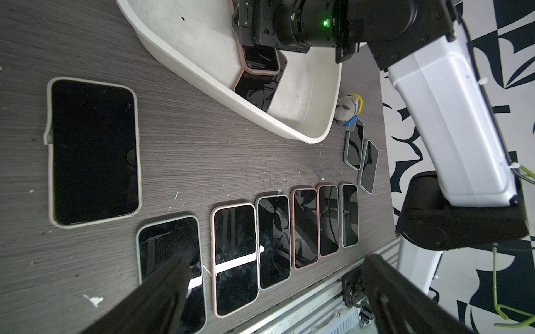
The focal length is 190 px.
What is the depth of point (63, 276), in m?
0.196
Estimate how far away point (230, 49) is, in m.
0.333
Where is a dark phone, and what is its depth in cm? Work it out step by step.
Position in the image: (92, 136)
Edge pixels: (90, 82), (97, 220)
Size in the image = √((97 - 90)² + (220 - 82)²) = 138 px
Actual size ≈ 15.1 cm
Distance = focal length × actual size / size in the image = 190 × 15.1 / 138 = 20.8 cm
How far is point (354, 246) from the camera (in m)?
0.502
